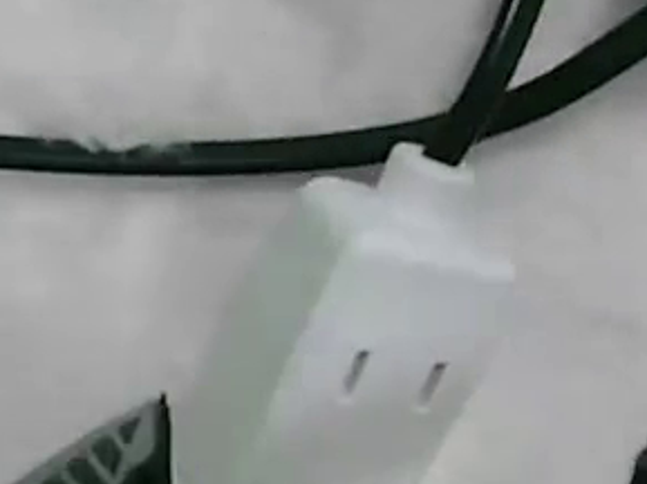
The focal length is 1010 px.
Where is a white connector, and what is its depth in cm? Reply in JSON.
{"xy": [352, 341], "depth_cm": 12.5}
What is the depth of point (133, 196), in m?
0.149
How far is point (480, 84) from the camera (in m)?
0.133
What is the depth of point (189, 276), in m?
0.152
